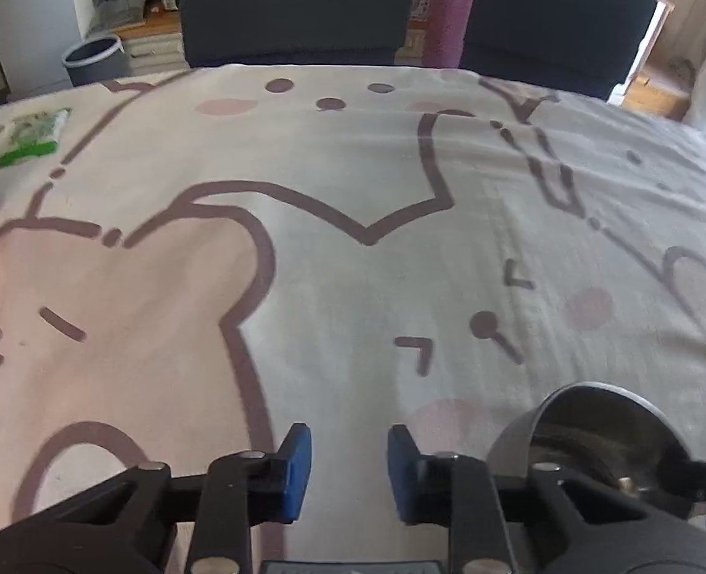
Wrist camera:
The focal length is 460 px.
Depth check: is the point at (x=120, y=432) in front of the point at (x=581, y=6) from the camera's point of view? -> Yep
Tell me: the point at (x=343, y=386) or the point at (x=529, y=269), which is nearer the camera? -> The point at (x=343, y=386)
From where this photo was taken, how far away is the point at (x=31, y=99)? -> About 35.2 centimetres
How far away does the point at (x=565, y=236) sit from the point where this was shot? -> About 30.7 centimetres
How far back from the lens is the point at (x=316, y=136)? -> About 33.6 centimetres
